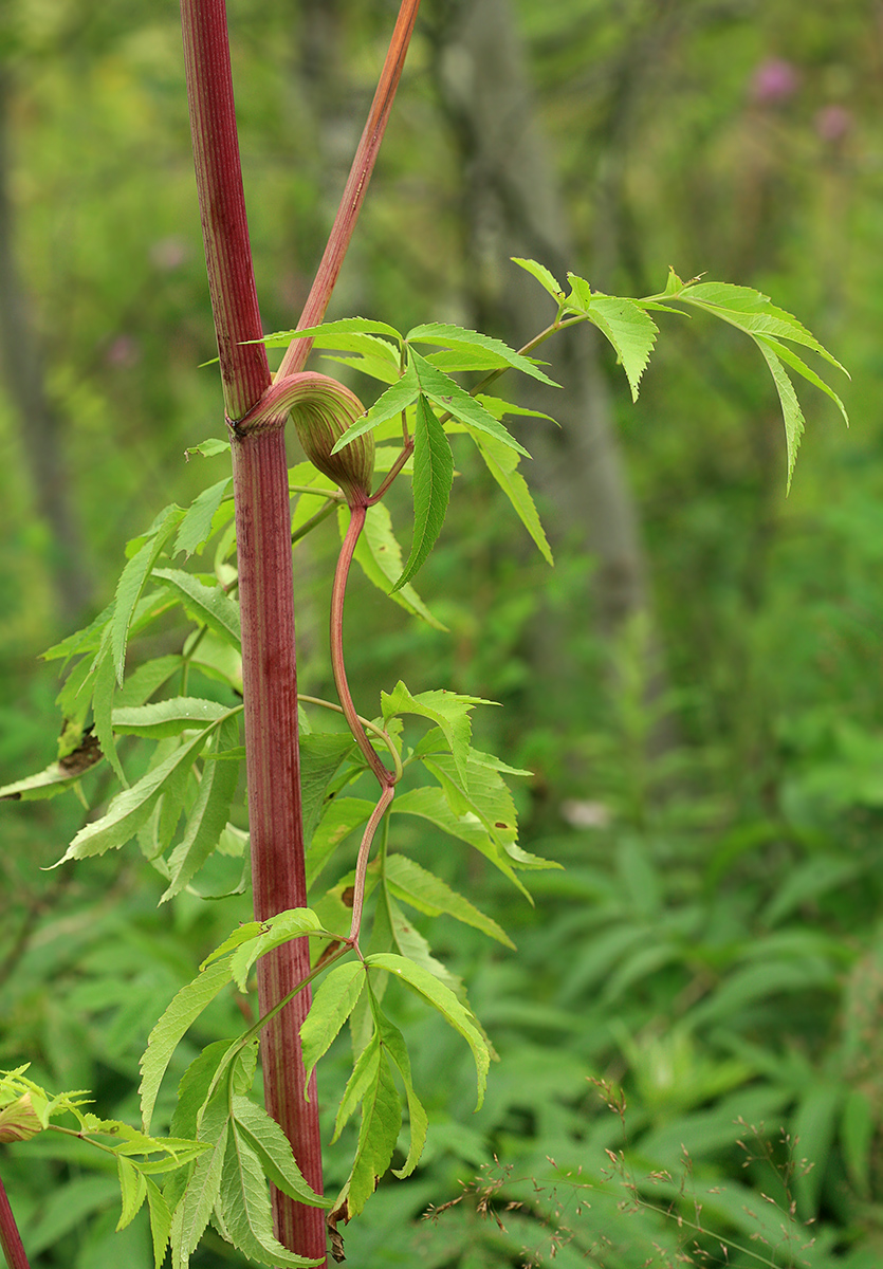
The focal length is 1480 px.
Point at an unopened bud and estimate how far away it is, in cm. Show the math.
Pixel: (328, 429)
Edge pixels: (304, 370), (363, 502)
Size in the image = sqrt((363 - 304)^2 + (502 - 370)^2) = 145 px
True size: about 5.4 cm
Depth = focal length * true size / size in the image = 1480 * 5.4 / 145 = 55.1 cm
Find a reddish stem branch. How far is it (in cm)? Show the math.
Pixel: (338, 646)
Edge pixels: (351, 507), (382, 788)
Size in the image = sqrt((382 - 351)^2 + (788 - 507)^2) = 283 px
True size: about 10.7 cm
Depth = focal length * true size / size in the image = 1480 * 10.7 / 283 = 56.0 cm
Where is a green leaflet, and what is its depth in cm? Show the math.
Pixel: (426, 488)
Edge pixels: (399, 589), (424, 396)
Size in the image = sqrt((424 - 399)^2 + (589 - 396)^2) = 195 px
True size: about 6.8 cm
Depth = focal length * true size / size in the image = 1480 * 6.8 / 195 = 51.6 cm
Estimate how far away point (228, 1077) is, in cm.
54.2
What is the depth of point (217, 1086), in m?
0.543
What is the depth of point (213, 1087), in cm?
53.9
